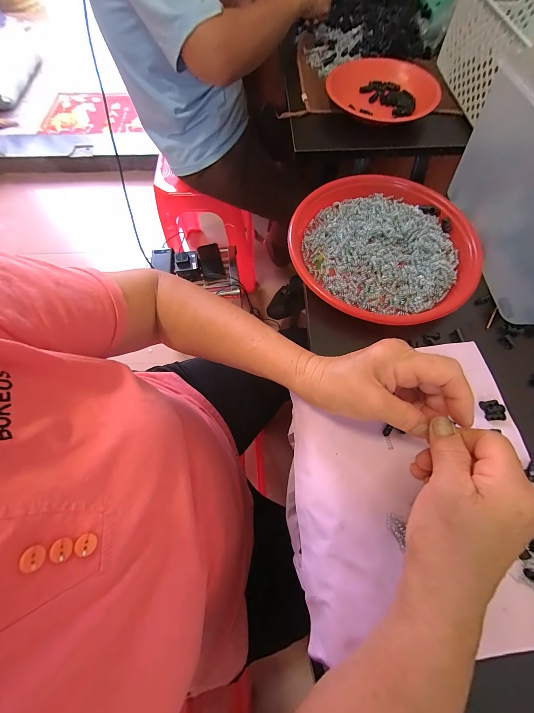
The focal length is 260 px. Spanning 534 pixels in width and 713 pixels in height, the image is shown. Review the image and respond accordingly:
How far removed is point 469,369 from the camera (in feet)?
0.96

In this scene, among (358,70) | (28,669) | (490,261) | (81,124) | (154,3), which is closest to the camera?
(28,669)

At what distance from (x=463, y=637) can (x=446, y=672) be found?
2.0 centimetres

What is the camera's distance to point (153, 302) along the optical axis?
0.29 m

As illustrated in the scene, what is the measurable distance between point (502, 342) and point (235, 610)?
0.46 m

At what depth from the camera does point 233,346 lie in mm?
275

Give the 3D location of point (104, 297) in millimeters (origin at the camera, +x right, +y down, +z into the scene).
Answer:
(-149, -54, 241)

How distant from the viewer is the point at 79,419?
19.5 cm

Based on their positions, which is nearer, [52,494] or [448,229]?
[52,494]

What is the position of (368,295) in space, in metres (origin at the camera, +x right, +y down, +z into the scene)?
(0.128, -0.077, 0.332)

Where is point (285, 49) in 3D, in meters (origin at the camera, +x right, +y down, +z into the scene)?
(0.042, -0.676, 0.581)

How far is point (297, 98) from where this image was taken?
1.658ft

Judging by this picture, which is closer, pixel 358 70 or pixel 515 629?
pixel 515 629

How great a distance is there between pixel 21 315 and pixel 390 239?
0.40m

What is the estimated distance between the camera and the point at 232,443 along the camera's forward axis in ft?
1.45

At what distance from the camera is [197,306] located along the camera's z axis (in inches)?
11.45

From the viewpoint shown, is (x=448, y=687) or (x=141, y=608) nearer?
(x=448, y=687)

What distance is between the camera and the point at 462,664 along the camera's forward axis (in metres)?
0.15

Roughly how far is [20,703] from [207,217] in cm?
147.3

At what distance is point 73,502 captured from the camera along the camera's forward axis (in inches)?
6.68

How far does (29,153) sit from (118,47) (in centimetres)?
158.9

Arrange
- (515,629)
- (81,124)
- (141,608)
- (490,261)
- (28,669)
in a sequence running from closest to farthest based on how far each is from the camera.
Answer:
(28,669)
(141,608)
(515,629)
(490,261)
(81,124)

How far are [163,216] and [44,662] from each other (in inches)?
41.14
